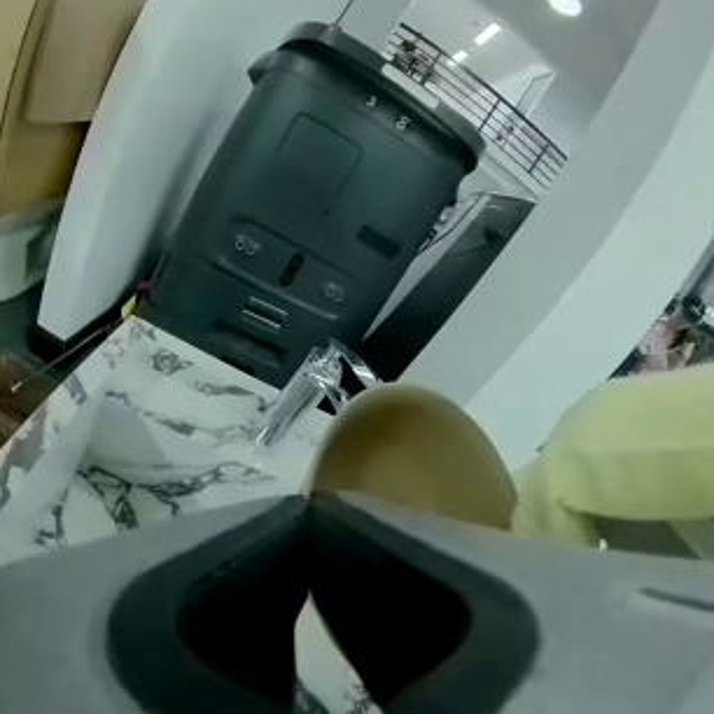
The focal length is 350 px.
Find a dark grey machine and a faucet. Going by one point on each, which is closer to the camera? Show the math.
Dark grey machine: at (327, 183), depth ≈ 71.9 cm
Faucet: at (318, 381), depth ≈ 37.0 cm
Compare the depths: 37.0 < 71.9
Answer: faucet
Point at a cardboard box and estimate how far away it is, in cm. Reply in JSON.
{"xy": [17, 87], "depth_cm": 40.6}
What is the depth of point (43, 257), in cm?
100.2
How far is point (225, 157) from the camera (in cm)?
73.2
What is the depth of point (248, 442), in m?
0.42
